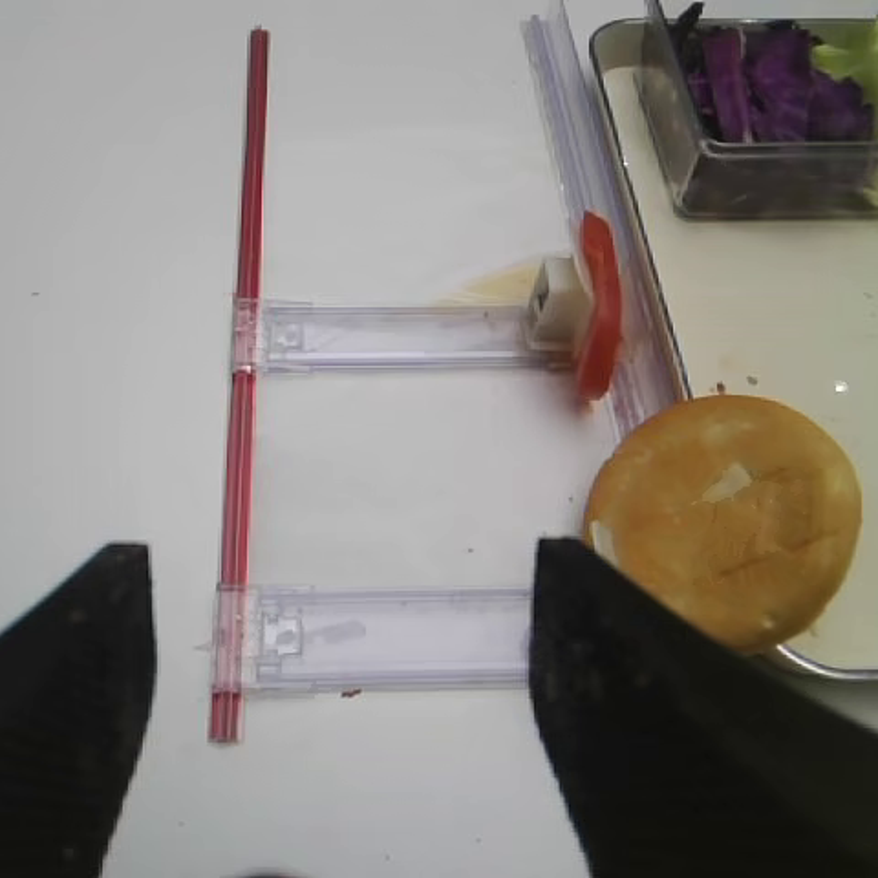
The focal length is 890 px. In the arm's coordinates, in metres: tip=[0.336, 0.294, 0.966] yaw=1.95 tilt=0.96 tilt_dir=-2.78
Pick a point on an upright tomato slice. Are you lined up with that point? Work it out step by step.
Upright tomato slice: pixel (593, 330)
Spot straight below the gripper: (325, 834)
Gap right in the picture ≈ 0.104 m
Gap up in the picture ≈ 0.169 m
Picture right, in the arm's axes = (cos(yaw), sin(yaw)) = (cos(1.95), sin(1.95)) = (-0.370, 0.929)
Picture up, in the arm's axes = (-sin(yaw), cos(yaw)) = (-0.929, -0.370)
Move = gap right × picture right + gap up × picture up = 0.104 × (-0.370, 0.929) + 0.169 × (-0.929, -0.370) = (-0.195, 0.034) m
New position = tip + move = (0.336, 0.294) + (-0.195, 0.034) = (0.141, 0.328) m
Distance to move = √((-0.195)² + 0.034²) = 0.198 m
Lined up (within 0.02 m)? 0.198 ≥ 0.02, so no
